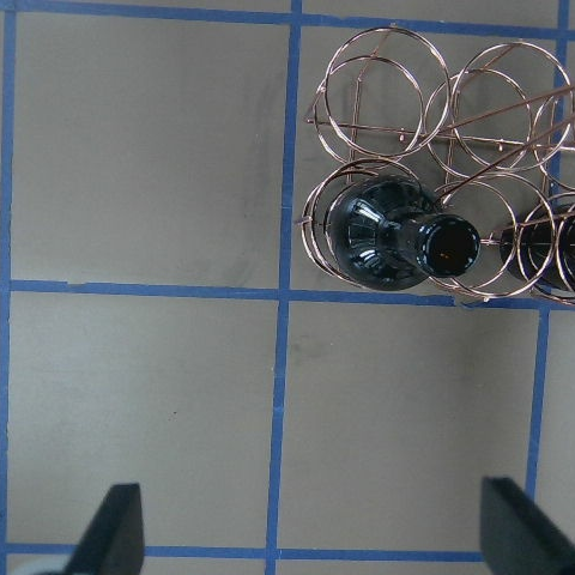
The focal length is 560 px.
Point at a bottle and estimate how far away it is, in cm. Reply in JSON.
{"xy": [389, 236], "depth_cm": 30.7}
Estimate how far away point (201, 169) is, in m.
0.484
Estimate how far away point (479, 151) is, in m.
0.493
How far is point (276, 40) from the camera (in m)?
0.478
